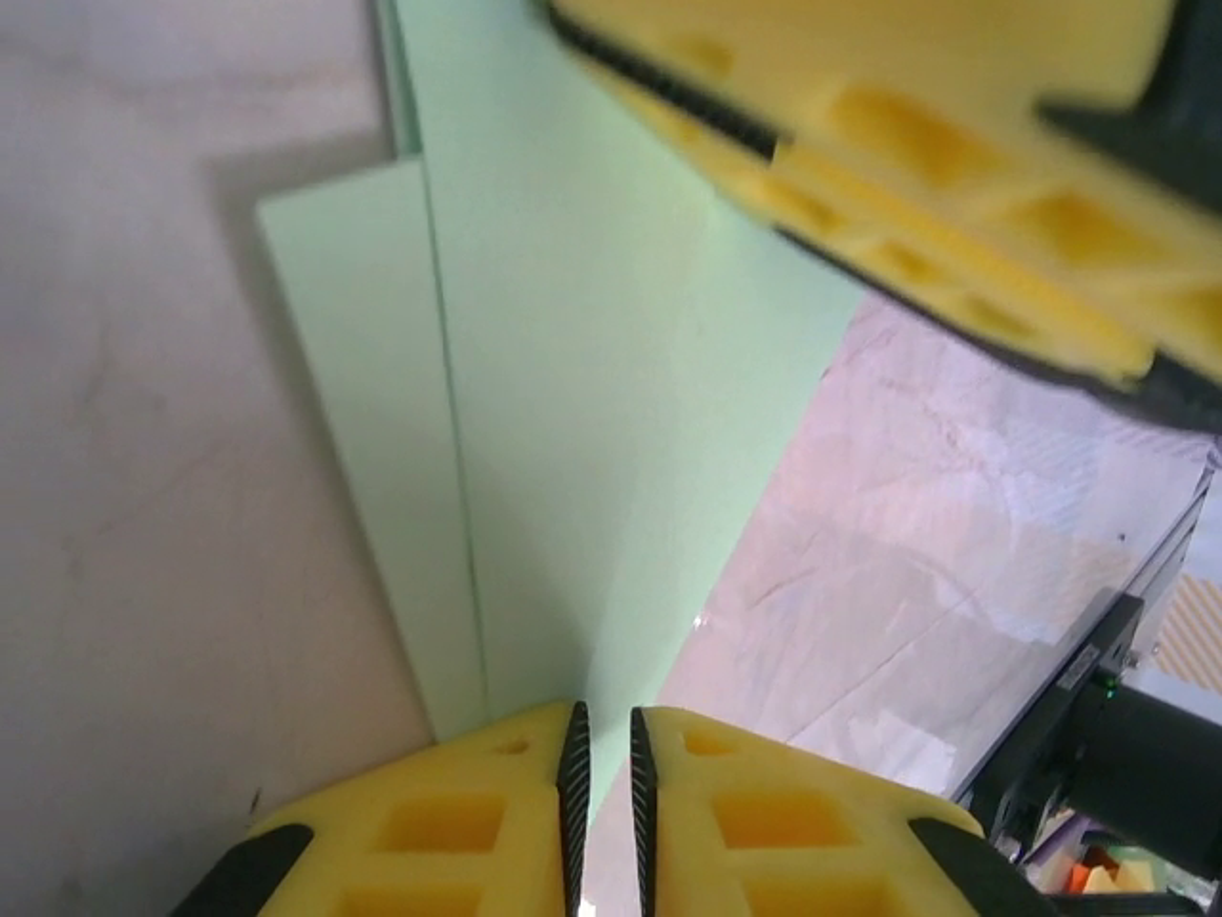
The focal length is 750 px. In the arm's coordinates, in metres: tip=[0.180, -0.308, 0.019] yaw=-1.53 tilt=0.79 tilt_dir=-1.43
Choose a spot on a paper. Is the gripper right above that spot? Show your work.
Paper: pixel (350, 247)
Where the gripper would land: (582, 727)
Gap right in the image ≈ -0.024 m
Gap up in the image ≈ 0.061 m
Image right, in the arm's axes = (cos(yaw), sin(yaw)) = (cos(-1.53), sin(-1.53)) = (0.041, -0.999)
Image up, in the arm's axes = (-sin(yaw), cos(yaw)) = (0.999, 0.041)
Move = gap right × image right + gap up × image up = -0.024 × (0.041, -0.999) + 0.061 × (0.999, 0.041) = (0.060, 0.026) m
New position = tip + move = (0.180, -0.308) + (0.060, 0.026) = (0.240, -0.282) m
Length of the move = √(0.060² + 0.026²) = 0.065 m
Lined up (within 0.02 m)? 0.065 ≥ 0.02, so no
